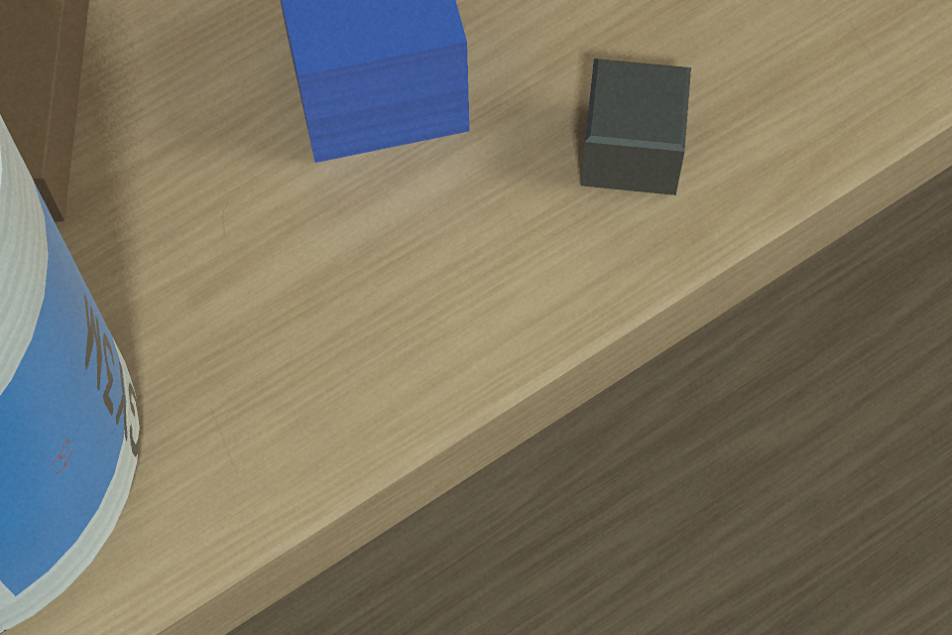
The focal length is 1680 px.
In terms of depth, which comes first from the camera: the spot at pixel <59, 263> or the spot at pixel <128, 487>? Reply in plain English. Comparing how far the spot at pixel <59, 263> and the spot at pixel <128, 487> are from the camera, the nearer is the spot at pixel <59, 263>.
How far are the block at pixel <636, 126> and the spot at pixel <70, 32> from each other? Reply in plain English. The straight-line distance between the block at pixel <636, 126> and the spot at pixel <70, 32> is 5.1 inches.
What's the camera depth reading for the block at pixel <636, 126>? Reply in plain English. Looking through the camera, the block at pixel <636, 126> is about 14.1 inches away.
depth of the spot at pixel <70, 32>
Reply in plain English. The camera sees the spot at pixel <70, 32> at a depth of 15.0 inches.
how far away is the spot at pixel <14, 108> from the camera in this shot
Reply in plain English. The spot at pixel <14, 108> lies at roughly 14.3 inches from the camera.
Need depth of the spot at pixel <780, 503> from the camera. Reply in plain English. The spot at pixel <780, 503> sits 50.7 inches from the camera.
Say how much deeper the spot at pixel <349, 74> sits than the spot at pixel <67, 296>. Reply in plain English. The spot at pixel <349, 74> is farther from the camera than the spot at pixel <67, 296> by 2.5 inches.
